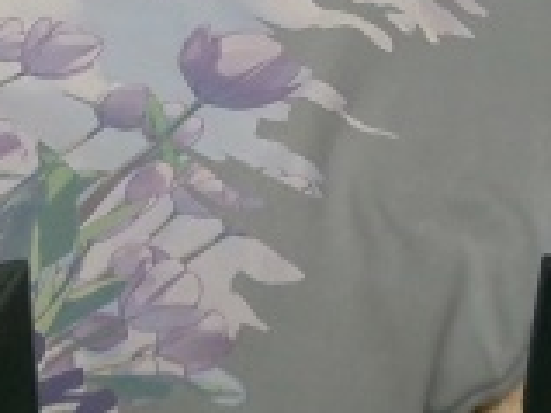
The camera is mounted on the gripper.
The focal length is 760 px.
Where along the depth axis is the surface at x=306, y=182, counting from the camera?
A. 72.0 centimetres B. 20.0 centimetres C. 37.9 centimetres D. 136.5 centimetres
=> B.
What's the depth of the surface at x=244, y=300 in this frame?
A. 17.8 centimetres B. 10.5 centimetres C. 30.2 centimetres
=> A.
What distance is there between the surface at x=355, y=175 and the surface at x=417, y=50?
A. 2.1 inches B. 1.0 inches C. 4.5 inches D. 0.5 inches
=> A.
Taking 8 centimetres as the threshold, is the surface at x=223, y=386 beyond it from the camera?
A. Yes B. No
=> A.
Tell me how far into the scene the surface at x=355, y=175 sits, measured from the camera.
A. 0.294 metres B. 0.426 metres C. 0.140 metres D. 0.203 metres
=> D.
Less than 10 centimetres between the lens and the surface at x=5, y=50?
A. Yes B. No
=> B.
